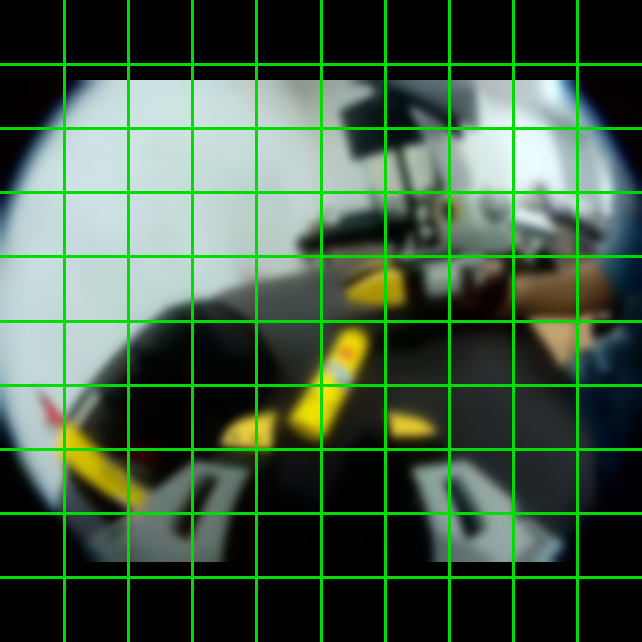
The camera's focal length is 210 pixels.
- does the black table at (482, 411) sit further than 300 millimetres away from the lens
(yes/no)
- No.
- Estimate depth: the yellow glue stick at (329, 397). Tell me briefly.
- 153 millimetres from the camera.
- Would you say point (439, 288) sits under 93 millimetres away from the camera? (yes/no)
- No.
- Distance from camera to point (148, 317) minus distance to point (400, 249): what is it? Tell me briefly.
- Looks like -695 millimetres.
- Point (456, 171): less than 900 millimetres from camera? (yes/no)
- Yes.
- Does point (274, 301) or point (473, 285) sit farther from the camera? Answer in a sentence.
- Point (274, 301) is farther.
